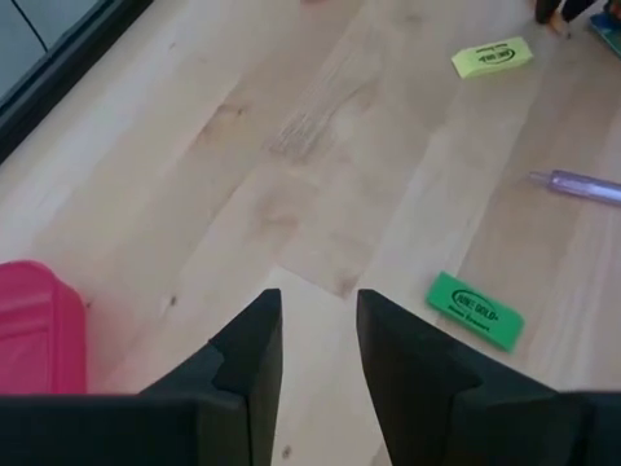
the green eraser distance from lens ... 21.8 centimeters
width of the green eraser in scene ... 2.0 centimeters
